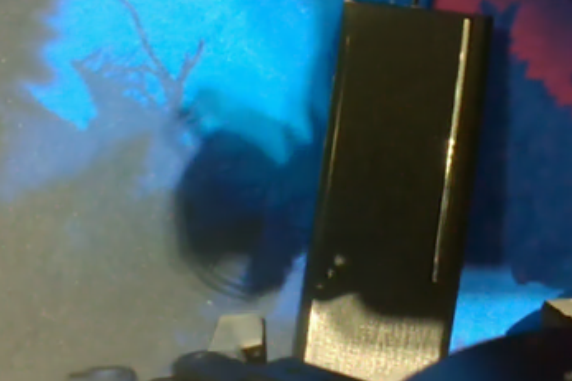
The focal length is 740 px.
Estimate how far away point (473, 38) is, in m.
0.221
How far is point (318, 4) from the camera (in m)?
0.240
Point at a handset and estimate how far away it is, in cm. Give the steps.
Location: (394, 180)
Edge pixels: (320, 185), (467, 206)
Size in the image = √((467 - 320)² + (206 - 185)²) = 148 px
True size ≈ 4.4 cm
Depth = focal length · true size / size in the image = 740 · 4.4 / 148 = 22.0 cm
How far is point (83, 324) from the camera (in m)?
0.261
